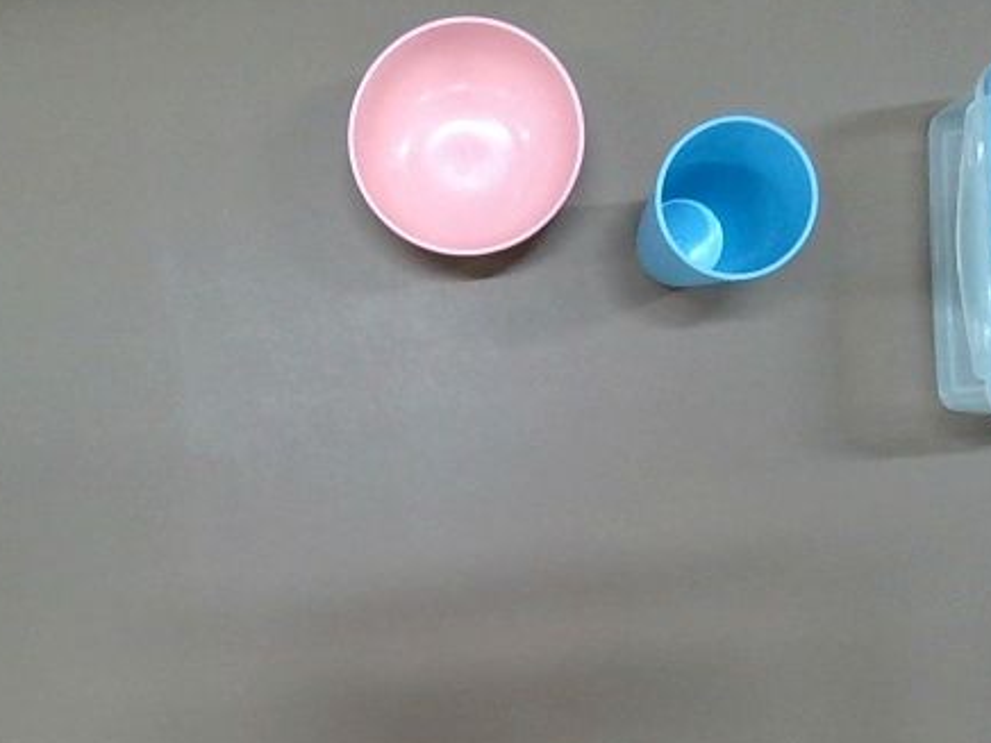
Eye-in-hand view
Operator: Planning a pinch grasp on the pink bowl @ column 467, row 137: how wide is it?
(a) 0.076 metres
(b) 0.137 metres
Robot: (b) 0.137 metres
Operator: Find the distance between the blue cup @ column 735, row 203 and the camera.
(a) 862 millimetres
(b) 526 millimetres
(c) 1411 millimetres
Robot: (b) 526 millimetres
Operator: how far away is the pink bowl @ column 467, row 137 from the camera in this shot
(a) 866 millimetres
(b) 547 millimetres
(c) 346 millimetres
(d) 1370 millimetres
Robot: (b) 547 millimetres
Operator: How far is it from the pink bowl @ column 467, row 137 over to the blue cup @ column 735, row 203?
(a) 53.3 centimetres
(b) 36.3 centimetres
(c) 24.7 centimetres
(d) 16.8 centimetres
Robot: (d) 16.8 centimetres
